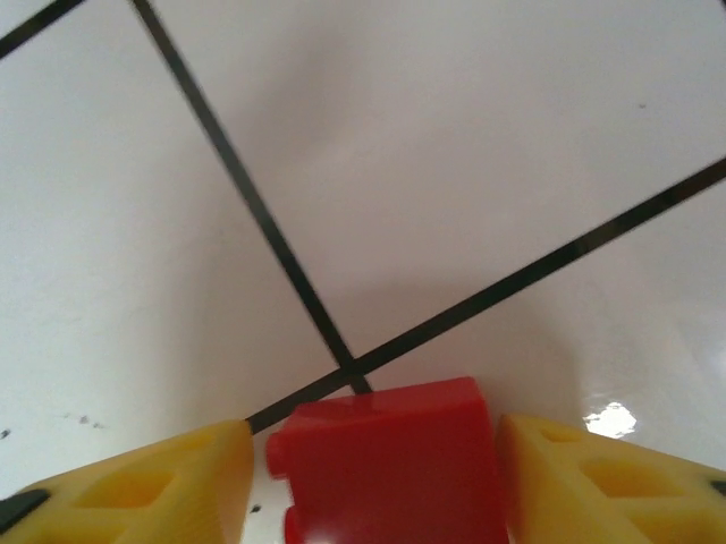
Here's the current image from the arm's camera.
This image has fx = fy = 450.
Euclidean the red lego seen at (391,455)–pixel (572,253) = 5.3 centimetres
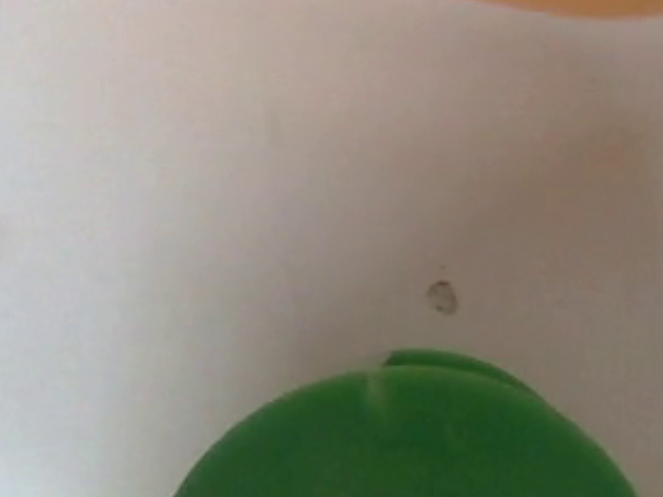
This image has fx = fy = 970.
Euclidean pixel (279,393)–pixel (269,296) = 1.2 centimetres
